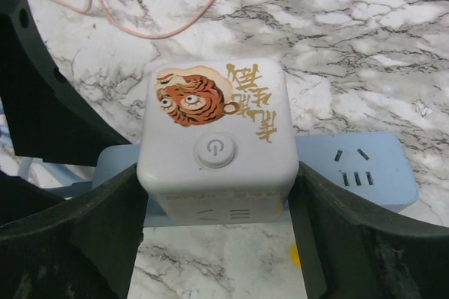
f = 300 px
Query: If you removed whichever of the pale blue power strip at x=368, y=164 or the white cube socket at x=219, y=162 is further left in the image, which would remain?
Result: The pale blue power strip
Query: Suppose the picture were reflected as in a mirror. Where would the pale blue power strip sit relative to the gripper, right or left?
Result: Left
